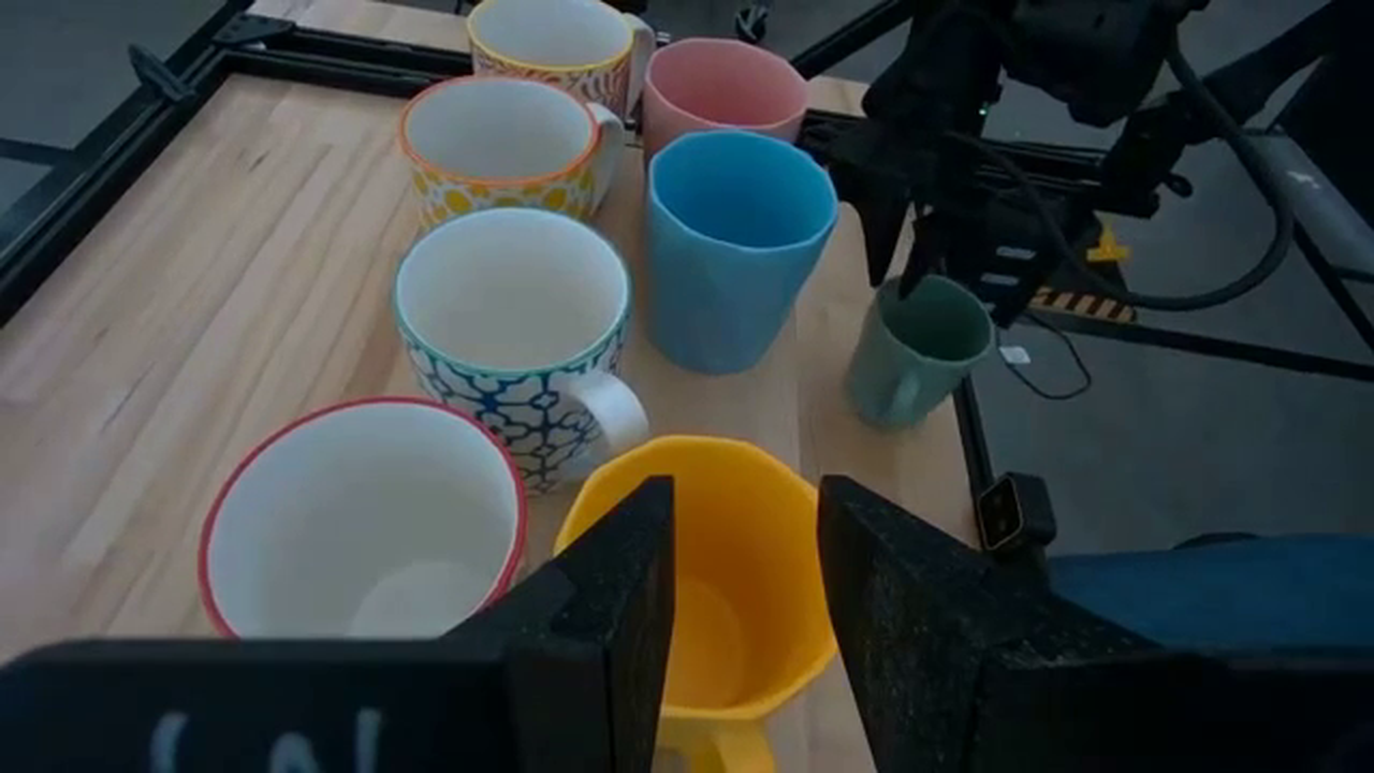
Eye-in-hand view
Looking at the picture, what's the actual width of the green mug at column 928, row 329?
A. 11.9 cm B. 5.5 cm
A. 11.9 cm
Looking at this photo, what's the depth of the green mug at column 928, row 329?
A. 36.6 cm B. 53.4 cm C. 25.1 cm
B. 53.4 cm
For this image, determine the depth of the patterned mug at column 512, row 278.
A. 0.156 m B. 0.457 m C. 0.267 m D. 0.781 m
C. 0.267 m
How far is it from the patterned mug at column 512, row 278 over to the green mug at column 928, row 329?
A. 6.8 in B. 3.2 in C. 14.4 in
C. 14.4 in
